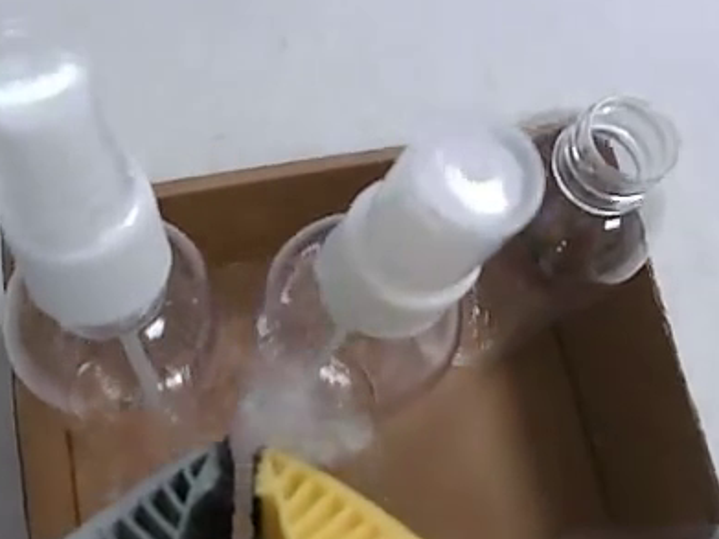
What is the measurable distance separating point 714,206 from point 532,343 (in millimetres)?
83

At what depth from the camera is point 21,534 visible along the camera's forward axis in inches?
8.34

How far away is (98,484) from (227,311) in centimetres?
6.0

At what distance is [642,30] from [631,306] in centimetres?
12.4

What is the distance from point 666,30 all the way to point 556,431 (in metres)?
0.151

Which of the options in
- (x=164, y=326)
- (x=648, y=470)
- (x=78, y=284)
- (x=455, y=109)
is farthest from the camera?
(x=455, y=109)

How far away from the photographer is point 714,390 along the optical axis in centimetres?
26.4

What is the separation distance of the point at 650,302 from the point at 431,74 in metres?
0.108

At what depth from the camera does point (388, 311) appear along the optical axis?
0.132 metres

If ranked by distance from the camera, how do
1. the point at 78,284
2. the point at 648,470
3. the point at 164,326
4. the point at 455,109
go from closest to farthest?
the point at 78,284, the point at 164,326, the point at 648,470, the point at 455,109

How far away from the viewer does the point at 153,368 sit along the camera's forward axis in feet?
0.508

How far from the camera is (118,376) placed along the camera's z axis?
0.153 m

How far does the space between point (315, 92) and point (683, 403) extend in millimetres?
143

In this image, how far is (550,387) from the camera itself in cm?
25.4

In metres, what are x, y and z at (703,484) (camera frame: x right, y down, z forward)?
(0.083, 0.052, 0.206)

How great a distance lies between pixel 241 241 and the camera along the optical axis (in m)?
0.234

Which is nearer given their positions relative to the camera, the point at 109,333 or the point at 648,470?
the point at 109,333

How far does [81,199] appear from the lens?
0.106 meters

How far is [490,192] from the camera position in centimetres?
11.2

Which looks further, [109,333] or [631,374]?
[631,374]

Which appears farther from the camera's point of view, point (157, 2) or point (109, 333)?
point (157, 2)

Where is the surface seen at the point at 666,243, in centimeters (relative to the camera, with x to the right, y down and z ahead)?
(9.9, -0.8, 27.7)

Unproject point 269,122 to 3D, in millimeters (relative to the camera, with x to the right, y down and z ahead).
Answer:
(-29, -47, 264)
